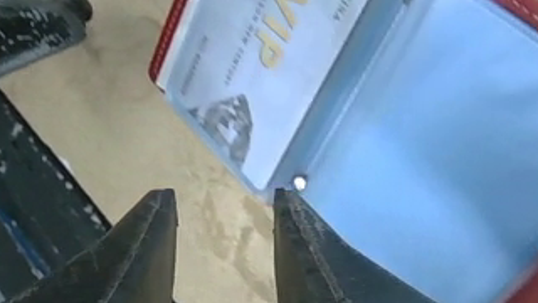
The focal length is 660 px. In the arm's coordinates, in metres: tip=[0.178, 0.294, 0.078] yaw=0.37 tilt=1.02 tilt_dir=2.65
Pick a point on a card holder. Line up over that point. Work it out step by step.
Card holder: at (476, 143)
Going straight down, the gripper lands at: (366, 164)
Offset right in the picture ~ 0.033 m
Offset up in the picture ~ 0.010 m
Picture right, in the arm's axes = (cos(yaw), sin(yaw)) = (cos(0.37), sin(0.37)) = (0.932, 0.362)
Picture up, in the arm's axes = (-sin(yaw), cos(yaw)) = (-0.362, 0.932)
Move = offset right * picture right + offset up * picture up = 0.033 * (0.932, 0.362) + 0.010 * (-0.362, 0.932) = (0.027, 0.021) m
Goal = tip + move = (0.178, 0.294) + (0.027, 0.021) = (0.205, 0.315) m
Distance to move = sqrt(0.027**2 + 0.021**2) = 0.034 m
Lined up already (within 0.02 m)? 0.034 >= 0.02, so no
